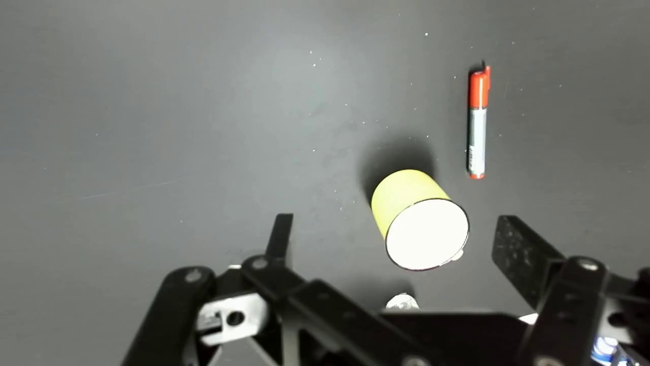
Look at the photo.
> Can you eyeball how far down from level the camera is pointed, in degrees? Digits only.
61
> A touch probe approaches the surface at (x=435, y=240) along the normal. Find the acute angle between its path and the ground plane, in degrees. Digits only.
89
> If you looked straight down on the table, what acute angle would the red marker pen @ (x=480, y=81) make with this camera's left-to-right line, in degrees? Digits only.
82
